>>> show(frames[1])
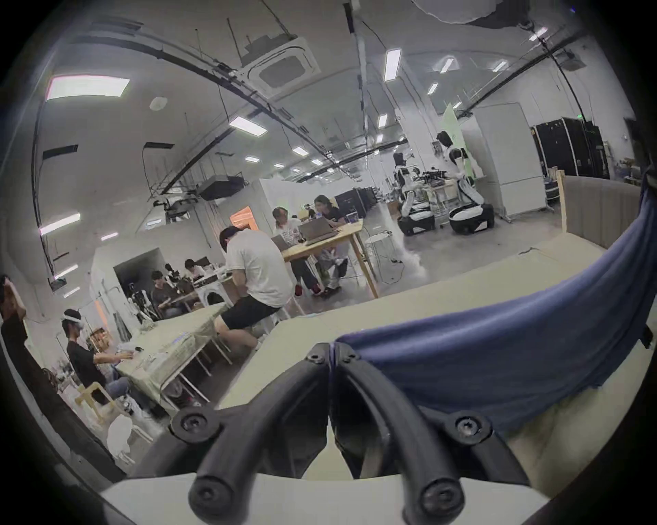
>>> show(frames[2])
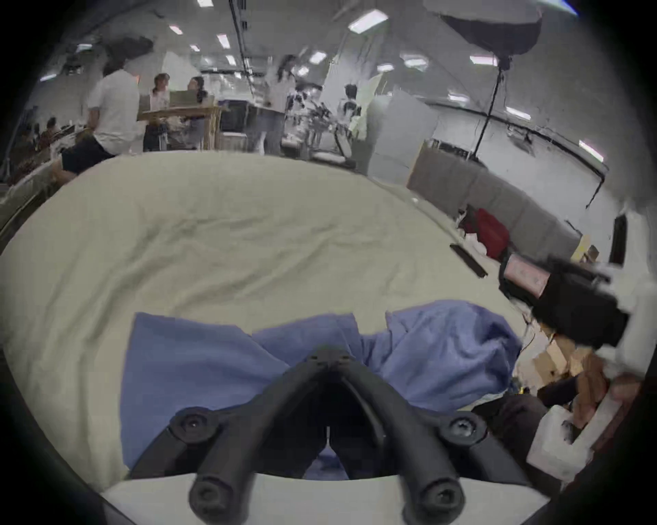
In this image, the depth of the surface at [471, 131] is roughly 4.42 metres.
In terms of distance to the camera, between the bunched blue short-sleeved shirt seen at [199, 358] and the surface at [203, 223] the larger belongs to the surface at [203, 223].
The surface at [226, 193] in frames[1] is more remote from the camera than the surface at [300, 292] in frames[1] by 3.55 metres.
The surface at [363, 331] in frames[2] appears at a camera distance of 0.22 metres.
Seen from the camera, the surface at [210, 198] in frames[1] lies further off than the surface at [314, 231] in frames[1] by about 3.75 metres.
